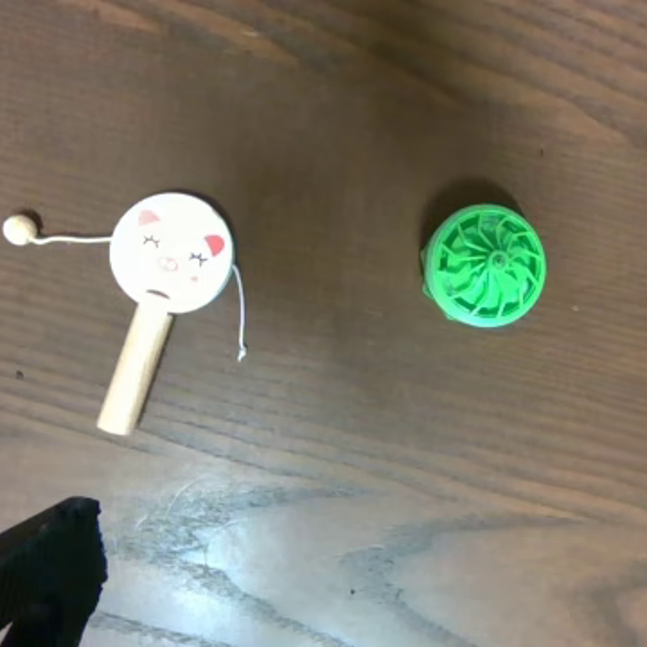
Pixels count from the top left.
- To open up space between the gripper and the wooden rattle drum, which way should the gripper move sideways?
= right
- Which horizontal direction in the frame leads the wooden rattle drum to the green ribbed disc?
= right
- If the gripper moves 2.5in forward, will its fingertips overshoot the wooden rattle drum? Answer yes or no.
= No.
- Suppose the gripper extends 3in forward. Do the fingertips end up beyond the point level with the green ribbed disc? Answer yes or no.
= No.
